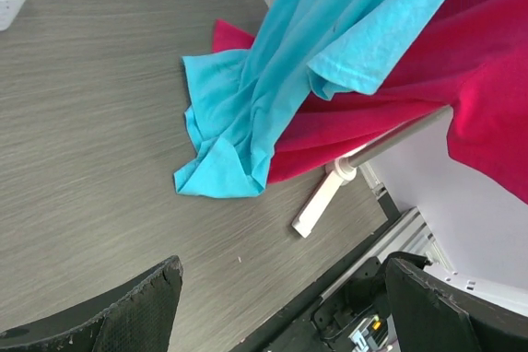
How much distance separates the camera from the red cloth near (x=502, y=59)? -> About 349 mm
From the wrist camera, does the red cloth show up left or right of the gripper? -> Right
